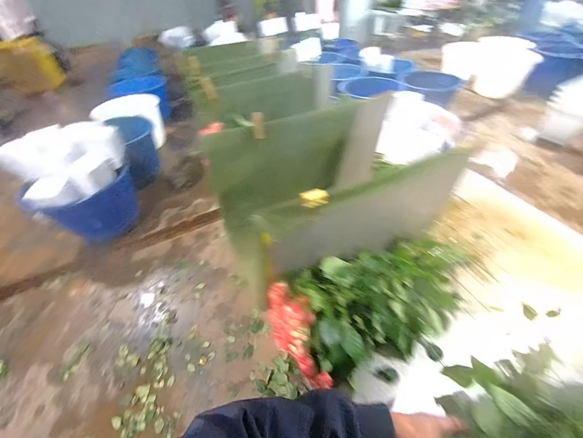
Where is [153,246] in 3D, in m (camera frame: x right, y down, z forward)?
(-1.046, 0.208, 1.874)

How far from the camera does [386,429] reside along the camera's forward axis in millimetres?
358

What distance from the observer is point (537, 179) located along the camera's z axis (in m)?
1.993

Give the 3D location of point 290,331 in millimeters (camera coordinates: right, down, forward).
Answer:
(-3, 237, 525)

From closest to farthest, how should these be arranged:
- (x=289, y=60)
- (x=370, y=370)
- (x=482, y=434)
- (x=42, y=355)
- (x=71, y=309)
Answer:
(x=482, y=434) < (x=370, y=370) < (x=289, y=60) < (x=42, y=355) < (x=71, y=309)

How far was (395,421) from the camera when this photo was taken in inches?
14.18

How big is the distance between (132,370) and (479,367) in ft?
5.028

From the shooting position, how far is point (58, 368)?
126.5 cm

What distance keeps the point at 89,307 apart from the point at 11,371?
0.394 m

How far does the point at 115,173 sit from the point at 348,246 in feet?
5.502

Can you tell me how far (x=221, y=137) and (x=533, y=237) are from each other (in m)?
1.177

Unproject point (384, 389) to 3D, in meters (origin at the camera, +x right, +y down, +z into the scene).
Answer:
(0.206, 0.375, 0.547)

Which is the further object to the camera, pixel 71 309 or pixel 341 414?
pixel 71 309

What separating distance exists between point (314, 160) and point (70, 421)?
5.225ft

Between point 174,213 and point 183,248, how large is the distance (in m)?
0.400

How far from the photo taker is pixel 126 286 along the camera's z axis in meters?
1.614

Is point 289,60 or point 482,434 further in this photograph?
point 289,60

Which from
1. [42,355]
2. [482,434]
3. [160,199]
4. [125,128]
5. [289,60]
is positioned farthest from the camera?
[160,199]

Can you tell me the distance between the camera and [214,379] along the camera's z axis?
49.06 inches

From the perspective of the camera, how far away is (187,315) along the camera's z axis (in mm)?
1466

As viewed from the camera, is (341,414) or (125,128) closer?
(341,414)

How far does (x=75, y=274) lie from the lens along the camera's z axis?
1.867 m

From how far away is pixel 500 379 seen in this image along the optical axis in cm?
38.1
